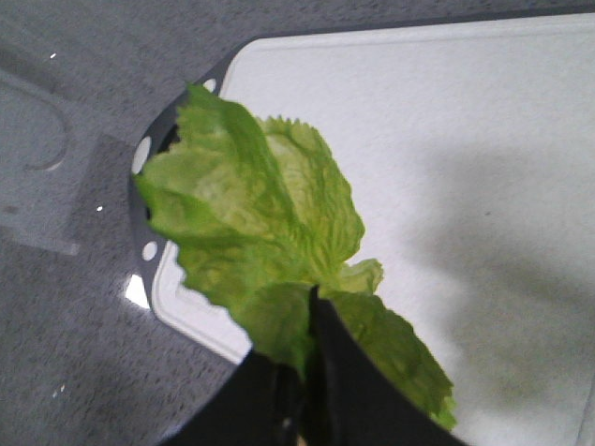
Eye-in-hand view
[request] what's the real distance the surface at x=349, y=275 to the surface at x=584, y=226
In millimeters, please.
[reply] 132 millimeters
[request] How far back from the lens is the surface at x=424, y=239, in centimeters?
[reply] 24.8 centimeters
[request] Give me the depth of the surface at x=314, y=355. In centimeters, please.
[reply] 9.5 centimeters
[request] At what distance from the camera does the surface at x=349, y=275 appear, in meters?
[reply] 0.138 meters
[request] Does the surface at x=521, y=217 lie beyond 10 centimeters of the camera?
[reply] Yes
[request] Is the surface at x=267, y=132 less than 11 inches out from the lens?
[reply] Yes
